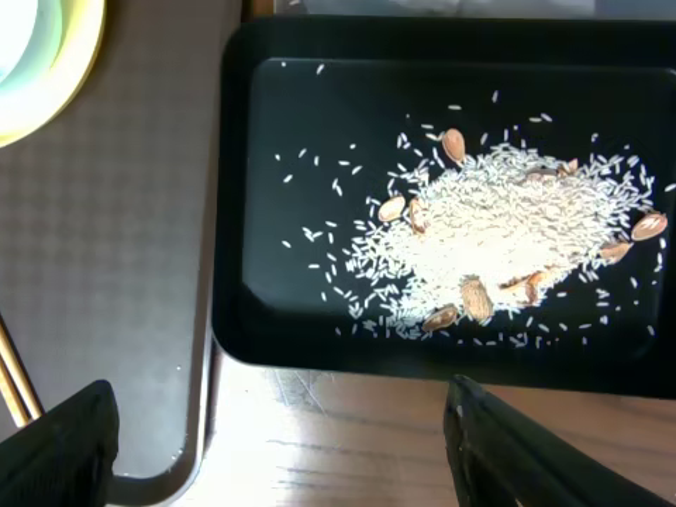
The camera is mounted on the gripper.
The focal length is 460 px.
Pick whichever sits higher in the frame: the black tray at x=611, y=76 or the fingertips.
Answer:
the black tray at x=611, y=76
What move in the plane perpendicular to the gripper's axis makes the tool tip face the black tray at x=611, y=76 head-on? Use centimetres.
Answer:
right 19.1, up 5.5
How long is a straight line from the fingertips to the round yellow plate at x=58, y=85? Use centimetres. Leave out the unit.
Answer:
25.9
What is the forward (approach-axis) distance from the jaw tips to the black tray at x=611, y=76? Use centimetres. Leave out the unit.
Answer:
20.4
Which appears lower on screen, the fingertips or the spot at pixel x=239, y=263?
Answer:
the fingertips
